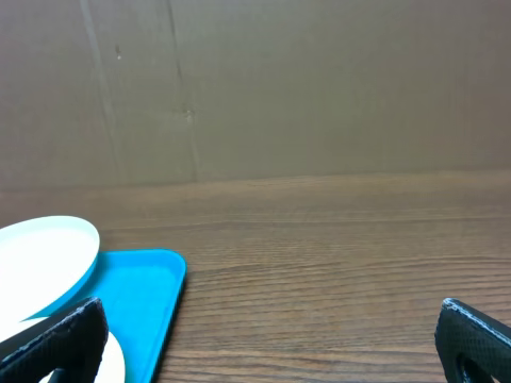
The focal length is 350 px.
what's the forward distance to the white plate at (11, 276) from the fingertips along the tool axis
1. 14.2 inches 2. 4.7 inches 3. 6.8 inches 4. 9.8 inches
-> 4
Relative to the gripper, how far over to the left or right is the white plate at (11, 276)?
1. 12.0 inches right 2. 12.0 inches left
-> 2
What's the along-axis gap between the gripper tips and the turquoise tray at (136, 280)?
1. 14.3 inches 2. 21.7 inches 3. 9.5 inches
-> 3
can u tell if the turquoise tray at (136, 280) is left or right of gripper
1. left 2. right
-> 1
